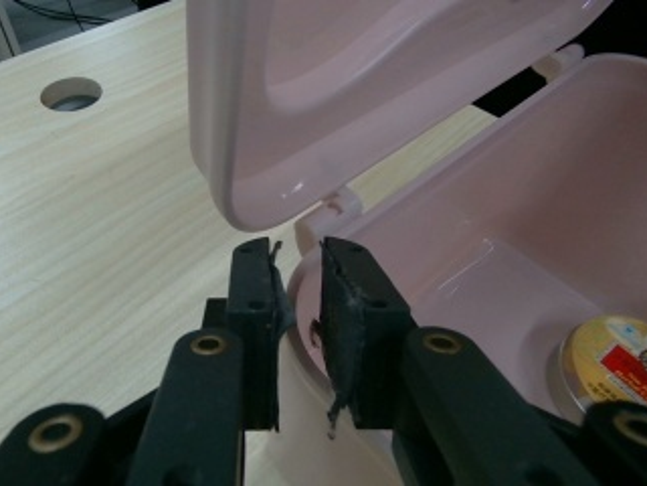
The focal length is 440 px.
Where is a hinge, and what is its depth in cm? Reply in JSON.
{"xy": [338, 209], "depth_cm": 14.1}
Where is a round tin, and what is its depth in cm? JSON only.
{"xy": [621, 361], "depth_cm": 21.4}
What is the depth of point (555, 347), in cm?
24.3
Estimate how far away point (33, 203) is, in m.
0.290
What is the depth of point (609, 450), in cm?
5.4
